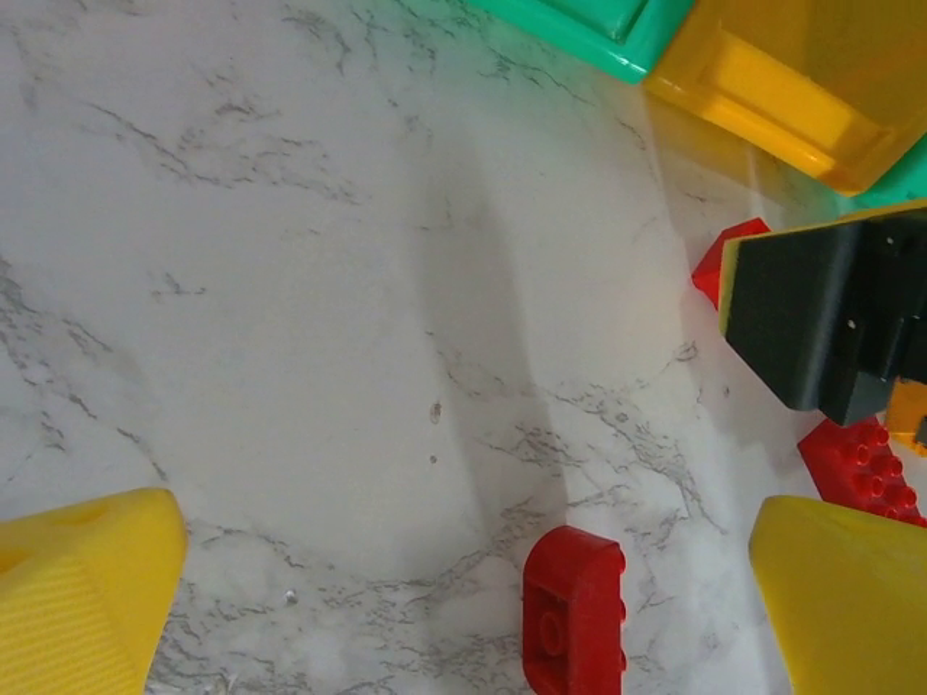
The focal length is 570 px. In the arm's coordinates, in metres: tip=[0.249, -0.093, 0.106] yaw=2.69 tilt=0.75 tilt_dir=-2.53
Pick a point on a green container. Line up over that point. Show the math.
Green container: at (623, 36)
Spot straight below the gripper: (345, 468)
Offset right in the image ≈ 0.085 m
Offset up in the image ≈ 0.151 m
Image right, in the arm's axes = (cos(yaw), sin(yaw)) = (cos(2.69), sin(2.69)) = (-0.900, 0.436)
Image up, in the arm's axes = (-sin(yaw), cos(yaw)) = (-0.436, -0.900)
Move = offset right × image right + offset up × image up = 0.085 × (-0.900, 0.436) + 0.151 × (-0.436, -0.900) = (-0.142, -0.099) m
Target = tip + move = (0.249, -0.093) + (-0.142, -0.099) = (0.107, -0.192) m
Distance to move = √((-0.142)² + (-0.099)²) = 0.173 m
Lined up already (within 0.02 m)? 0.173 ≥ 0.02, so no
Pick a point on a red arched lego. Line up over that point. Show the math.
Red arched lego: at (571, 608)
Spot straight below the gripper: (345, 468)
Offset right in the image ≈ 0.065 m
Offset up in the image ≈ -0.042 m
Image right, in the arm's axes = (cos(yaw), sin(yaw)) = (cos(2.69), sin(2.69)) = (-0.900, 0.436)
Image up, in the arm's axes = (-sin(yaw), cos(yaw)) = (-0.436, -0.900)
Move = offset right × image right + offset up × image up = 0.065 × (-0.900, 0.436) + (-0.042) × (-0.436, -0.900) = (-0.040, 0.066) m
Target = tip + move = (0.249, -0.093) + (-0.040, 0.066) = (0.209, -0.027) m
Distance to move = √((-0.040)² + 0.066²) = 0.077 m
Lined up already (within 0.02 m)? 0.077 ≥ 0.02, so no
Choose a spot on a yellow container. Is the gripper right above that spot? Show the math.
Yellow container: at (784, 71)
Spot straight below the gripper: (345, 468)
Offset right in the image ≈ 0.152 m
Offset up in the image ≈ 0.149 m
Image right, in the arm's axes = (cos(yaw), sin(yaw)) = (cos(2.69), sin(2.69)) = (-0.900, 0.436)
Image up, in the arm's axes = (-sin(yaw), cos(yaw)) = (-0.436, -0.900)
Move = offset right × image right + offset up × image up = 0.152 × (-0.900, 0.436) + 0.149 × (-0.436, -0.900) = (-0.202, -0.068) m
Target = tip + move = (0.249, -0.093) + (-0.202, -0.068) = (0.047, -0.161) m
Distance to move = √((-0.202)² + (-0.068)²) = 0.213 m
Lined up (within 0.02 m)? 0.213 ≥ 0.02, so no
